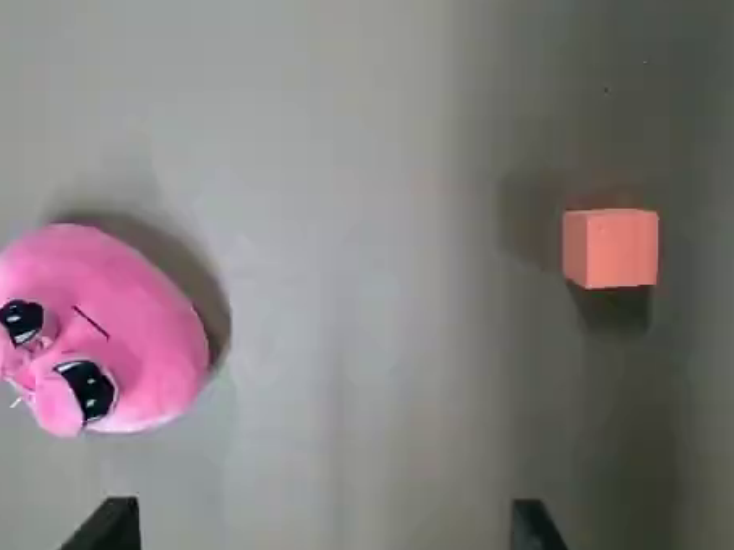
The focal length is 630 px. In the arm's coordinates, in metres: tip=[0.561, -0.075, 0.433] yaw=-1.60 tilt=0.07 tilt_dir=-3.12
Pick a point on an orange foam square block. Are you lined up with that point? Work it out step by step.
Orange foam square block: pixel (608, 241)
Going straight down, the gripper lands at: (358, 268)
Error right in the picture ~ 0.208 m
Error up in the picture ~ 0.029 m
Picture right, in the arm's axes = (cos(yaw), sin(yaw)) = (cos(-1.60), sin(-1.60)) = (-0.029, -1.000)
Picture up, in the arm's axes = (-sin(yaw), cos(yaw)) = (1.000, -0.029)
Move = error right * picture right + error up * picture up = 0.208 * (-0.029, -1.000) + 0.029 * (1.000, -0.029) = (0.023, -0.209) m
Target = tip + move = (0.561, -0.075) + (0.023, -0.209) = (0.584, -0.284) m
Distance to move = sqrt(0.023**2 + (-0.209)**2) = 0.210 m
Lined up (within 0.02 m)? 0.210 >= 0.02, so no
